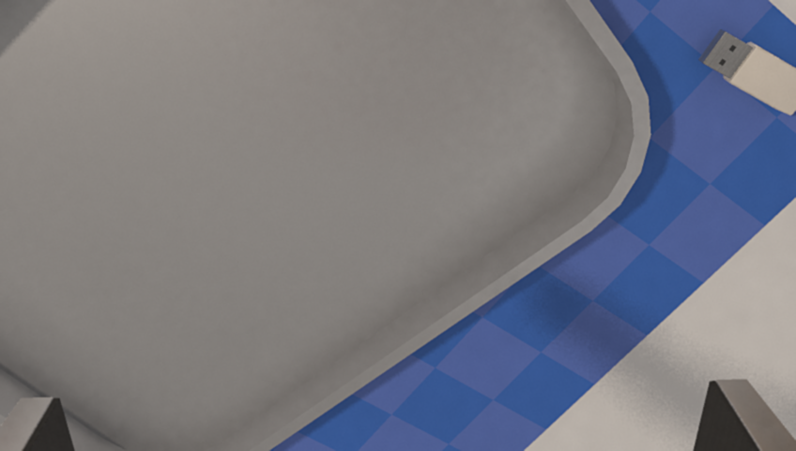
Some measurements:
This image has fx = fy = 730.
| offset from gripper axis to the USB stick | 0.126 m to the right / 0.021 m up |
| the tray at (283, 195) ahead of fingertips along the tool axis | 0.152 m |
| fingertip plane to the point at (643, 202) | 0.155 m |
| camera depth of the USB stick | 0.246 m |
| remaining stroke from the gripper tips to the point at (193, 194) | 0.152 m |
| lateral correction for the point at (193, 194) | Left |
